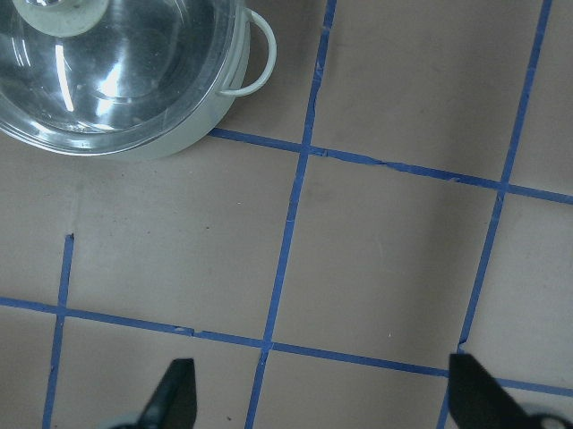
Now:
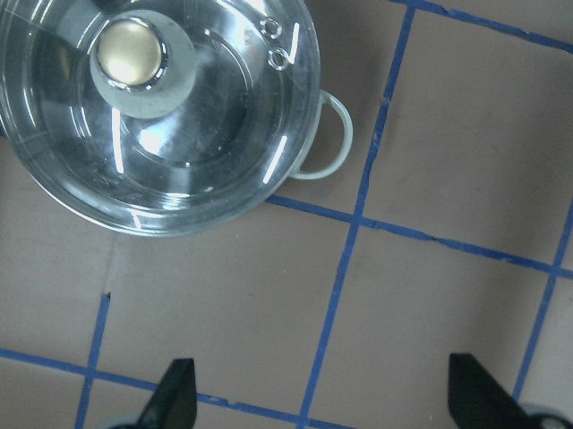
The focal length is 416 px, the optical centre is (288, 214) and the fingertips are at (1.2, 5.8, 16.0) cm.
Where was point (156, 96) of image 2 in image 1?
[73, 14]
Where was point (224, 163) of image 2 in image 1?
[165, 94]
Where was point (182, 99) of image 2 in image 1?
[98, 16]
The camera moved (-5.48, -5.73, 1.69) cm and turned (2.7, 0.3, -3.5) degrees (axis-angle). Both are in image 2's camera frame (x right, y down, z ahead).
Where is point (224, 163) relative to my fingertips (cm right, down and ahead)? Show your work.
In image 1: (165, 94)
Lens distortion: small
With the camera's turn undone = (165, 94) rotated by (-2.7, -0.3, 3.5) degrees = (171, 108)
Disparity in y = 108 - 163 = -55 px
Pixels from centre = 108 - 214 = -106 px
Depth = (focal length * move down - pixels from centre * move ahead) / disparity = (416 * (-5.73) - (-106) * 1.69) / (-55) = (-2383.68 - (-179.14)) / (-55) = -2204.54 / (-55) = 40.1 cm
Right of the camera = (x - centre x) * depth / focal length = (224 - 288) * 40.1 / 416 = -6.2 cm
Down from the camera = (y - centre y) * depth / focal length = (163 - 214) * 40.1 / 416 = -4.9 cm
From the fingertips = (right, down, depth) - fingertips = (-6.2, -4.9, 40.1) - (1.2, 5.8, 16.0) = (-7.4, -10.7, 24.1) cm
Between the fingers? no
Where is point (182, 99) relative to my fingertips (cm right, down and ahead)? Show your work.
In image 1: (98, 16)
Lens distortion: small
With the camera's turn undone = (98, 16) rotated by (-2.7, -0.3, 3.5) degrees = (111, 28)
Disparity in x = 111 - 182 = -71 px
Pixels from centre = 111 - 288 = -177 px
Depth = (focal length * move right - pixels from centre * move ahead) / disparity = (416 * (-5.48) - (-177) * 1.69) / (-71) = (-2279.68 - (-299.13)) / (-71) = -1980.55 / (-71) = 27.9 cm
Right of the camera = (x - centre x) * depth / focal length = (182 - 288) * 27.9 / 416 = -7.1 cm
Down from the camera = (y - centre y) * depth / focal length = (99 - 214) * 27.9 / 416 = -7.7 cm
From the fingertips = (right, down, depth) - fingertips = (-7.1, -7.7, 27.9) - (1.2, 5.8, 16.0) = (-8.3, -13.5, 11.9) cm
Between the fingers? no
